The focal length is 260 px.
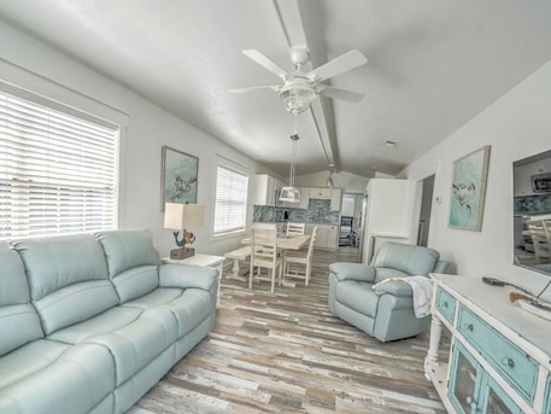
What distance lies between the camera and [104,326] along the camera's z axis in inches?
64.0

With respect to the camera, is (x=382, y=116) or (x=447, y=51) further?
(x=382, y=116)

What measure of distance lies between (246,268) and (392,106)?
3.79m

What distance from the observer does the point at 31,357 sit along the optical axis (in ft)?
4.14

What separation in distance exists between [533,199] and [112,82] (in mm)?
3471

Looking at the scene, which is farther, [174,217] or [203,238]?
[203,238]

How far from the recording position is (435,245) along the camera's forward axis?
3534 millimetres

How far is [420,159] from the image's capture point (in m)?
4.68

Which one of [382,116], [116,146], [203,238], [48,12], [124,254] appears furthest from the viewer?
[203,238]

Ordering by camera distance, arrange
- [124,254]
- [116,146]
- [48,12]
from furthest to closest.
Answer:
[116,146]
[124,254]
[48,12]

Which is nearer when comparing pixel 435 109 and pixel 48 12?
pixel 48 12

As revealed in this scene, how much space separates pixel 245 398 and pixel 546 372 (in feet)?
5.20

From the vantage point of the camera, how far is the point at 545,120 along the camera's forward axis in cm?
183

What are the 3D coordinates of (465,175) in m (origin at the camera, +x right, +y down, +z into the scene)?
(1.96, -0.30, 2.83)

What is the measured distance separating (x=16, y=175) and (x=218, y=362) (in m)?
2.12

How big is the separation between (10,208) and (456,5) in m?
3.16

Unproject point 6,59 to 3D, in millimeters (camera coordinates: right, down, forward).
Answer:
(-1840, -988, 1770)

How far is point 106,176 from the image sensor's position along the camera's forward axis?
2.59 metres

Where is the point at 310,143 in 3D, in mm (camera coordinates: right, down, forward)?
(631, -1169, 5060)

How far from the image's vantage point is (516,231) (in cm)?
179

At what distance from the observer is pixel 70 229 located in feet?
7.43

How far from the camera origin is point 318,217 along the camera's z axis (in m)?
8.55

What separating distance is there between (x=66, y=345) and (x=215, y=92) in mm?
2561
